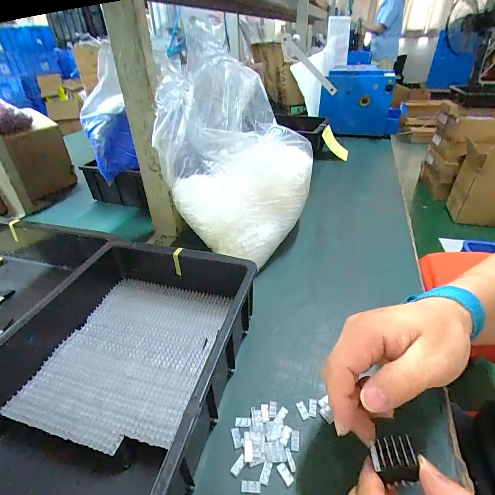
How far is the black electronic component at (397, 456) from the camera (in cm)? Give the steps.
Opposite edges: (393, 435), (393, 484)
Actual size ≈ 3.3 cm
Size in pixels = 484 − 435 = 49 px
Focal length ≈ 300 px
Distance from the camera = focal length × actual size ÷ size in pixels = 300 × 3.3 ÷ 49 = 20.2 cm
